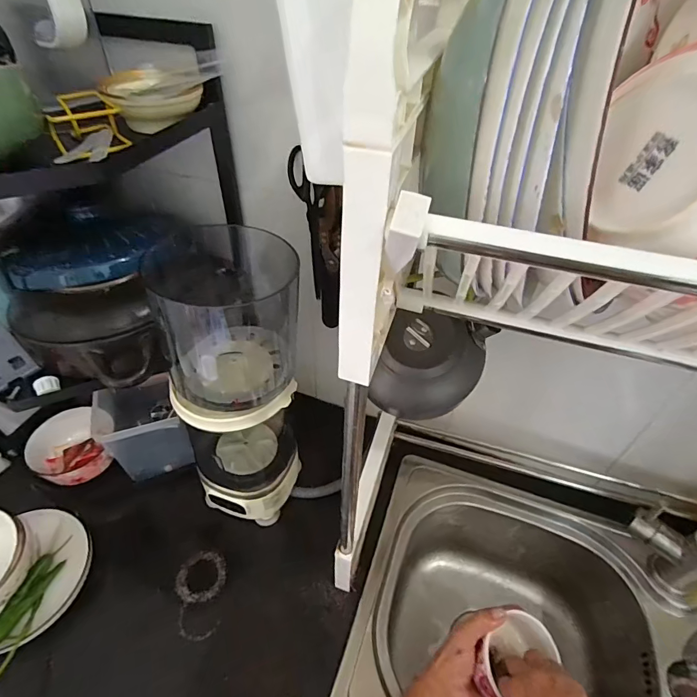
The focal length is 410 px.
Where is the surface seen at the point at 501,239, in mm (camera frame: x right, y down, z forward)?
(66, -47, 178)

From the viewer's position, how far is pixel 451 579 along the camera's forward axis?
2.461ft

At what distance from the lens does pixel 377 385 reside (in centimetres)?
41.0

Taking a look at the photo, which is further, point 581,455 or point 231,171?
point 581,455

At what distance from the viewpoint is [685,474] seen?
2.056 feet

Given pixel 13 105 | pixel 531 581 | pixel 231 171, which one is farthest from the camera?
pixel 531 581

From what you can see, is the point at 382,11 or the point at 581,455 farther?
the point at 581,455

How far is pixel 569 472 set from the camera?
2.110 ft

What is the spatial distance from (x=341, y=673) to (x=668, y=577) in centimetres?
46.9

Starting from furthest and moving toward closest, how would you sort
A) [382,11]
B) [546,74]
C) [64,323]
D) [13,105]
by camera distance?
[64,323] → [13,105] → [546,74] → [382,11]

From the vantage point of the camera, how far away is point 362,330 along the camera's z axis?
0.23 metres

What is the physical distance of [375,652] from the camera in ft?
1.70

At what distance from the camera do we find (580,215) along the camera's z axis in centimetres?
18.8

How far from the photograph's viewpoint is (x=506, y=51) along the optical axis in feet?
0.57

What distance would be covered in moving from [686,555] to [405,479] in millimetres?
384

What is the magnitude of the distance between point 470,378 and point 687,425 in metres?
0.42

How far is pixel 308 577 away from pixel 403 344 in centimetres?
38.3

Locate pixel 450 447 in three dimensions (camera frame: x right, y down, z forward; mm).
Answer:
(174, 168, 699)

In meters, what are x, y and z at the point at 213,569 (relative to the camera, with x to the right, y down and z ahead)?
(-0.190, 0.311, 0.580)

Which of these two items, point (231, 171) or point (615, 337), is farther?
point (231, 171)

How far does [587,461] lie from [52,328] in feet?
2.46

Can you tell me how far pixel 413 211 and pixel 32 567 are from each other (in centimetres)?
68.6

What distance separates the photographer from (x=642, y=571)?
59.5cm
